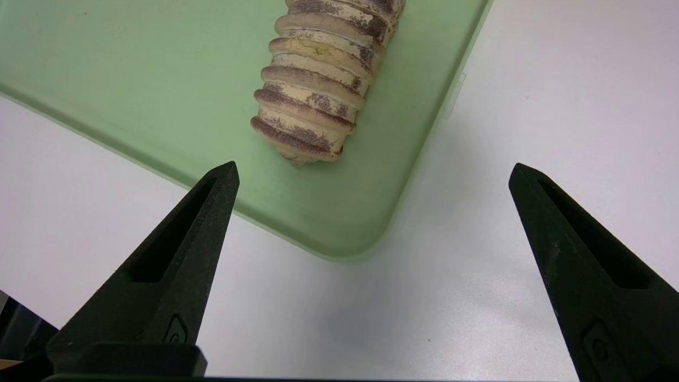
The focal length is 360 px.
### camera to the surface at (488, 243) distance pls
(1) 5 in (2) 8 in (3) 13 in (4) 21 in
2

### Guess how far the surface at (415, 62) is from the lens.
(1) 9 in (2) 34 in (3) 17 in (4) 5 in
1

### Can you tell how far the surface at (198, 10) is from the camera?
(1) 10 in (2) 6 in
1

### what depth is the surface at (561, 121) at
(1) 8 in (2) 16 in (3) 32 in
1

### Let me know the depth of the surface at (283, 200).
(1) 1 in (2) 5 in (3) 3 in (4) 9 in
4

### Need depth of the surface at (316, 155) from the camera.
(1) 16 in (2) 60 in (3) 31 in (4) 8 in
4

